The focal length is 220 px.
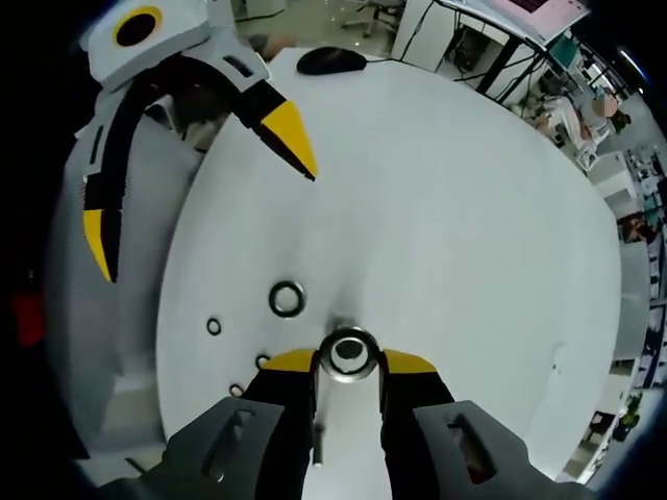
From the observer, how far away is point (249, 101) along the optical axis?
95 mm

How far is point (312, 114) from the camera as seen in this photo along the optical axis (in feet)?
0.792

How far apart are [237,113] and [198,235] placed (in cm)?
15.2

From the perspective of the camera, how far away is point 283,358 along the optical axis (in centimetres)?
9.0

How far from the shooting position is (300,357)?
9.2cm

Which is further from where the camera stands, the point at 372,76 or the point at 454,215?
the point at 372,76

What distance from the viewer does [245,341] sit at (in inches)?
7.54

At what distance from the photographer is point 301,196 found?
0.722 ft

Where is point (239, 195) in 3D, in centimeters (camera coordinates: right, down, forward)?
(-11.1, -6.5, 21.7)

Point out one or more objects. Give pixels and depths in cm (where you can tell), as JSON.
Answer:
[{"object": "large steel washer", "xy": [349, 353], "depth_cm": 12.9}, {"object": "computer mouse", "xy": [331, 58]}]

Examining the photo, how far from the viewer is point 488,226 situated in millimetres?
228

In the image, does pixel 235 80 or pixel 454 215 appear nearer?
pixel 235 80

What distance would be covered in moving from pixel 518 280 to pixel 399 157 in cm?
22.0

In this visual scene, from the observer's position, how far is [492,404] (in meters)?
0.189

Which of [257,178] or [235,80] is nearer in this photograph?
[235,80]

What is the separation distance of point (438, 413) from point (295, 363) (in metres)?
0.062

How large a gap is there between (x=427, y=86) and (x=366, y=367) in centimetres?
39.9

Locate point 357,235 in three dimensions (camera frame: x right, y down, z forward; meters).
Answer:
(0.016, -0.019, 0.216)
